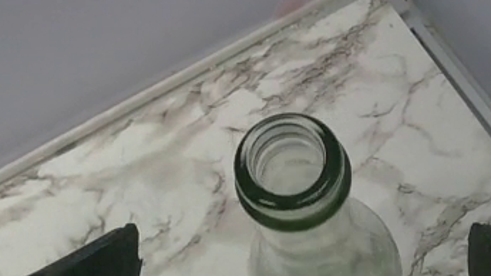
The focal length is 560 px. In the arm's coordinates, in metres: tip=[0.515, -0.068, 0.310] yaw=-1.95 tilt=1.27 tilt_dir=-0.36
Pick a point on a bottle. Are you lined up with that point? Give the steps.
Bottle: pixel (292, 185)
Spot straight below the gripper: (301, 240)
Gap right in the image ~ -0.002 m
Gap up in the image ~ 0.014 m
Image right, in the arm's axes = (cos(yaw), sin(yaw)) = (cos(-1.95), sin(-1.95)) = (-0.370, -0.929)
Image up, in the arm's axes = (-sin(yaw), cos(yaw)) = (0.929, -0.370)
Move = gap right * image right + gap up * image up = -0.002 * (-0.370, -0.929) + 0.014 * (0.929, -0.370) = (0.014, -0.003) m
Target = tip + move = (0.515, -0.068) + (0.014, -0.003) = (0.529, -0.071) m
Distance to move = sqrt(0.014**2 + (-0.003)**2) = 0.014 m
Lined up (within 0.02 m)? 0.014 < 0.02, so yes
